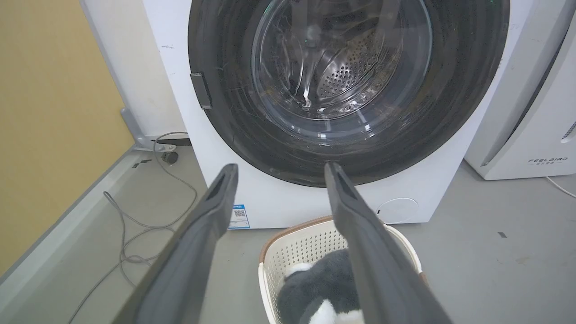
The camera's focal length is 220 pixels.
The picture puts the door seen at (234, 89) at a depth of 0.383 meters.
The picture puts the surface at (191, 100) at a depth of 0.404 meters.
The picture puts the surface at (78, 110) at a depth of 0.729 meters.
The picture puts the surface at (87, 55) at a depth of 0.748 meters.
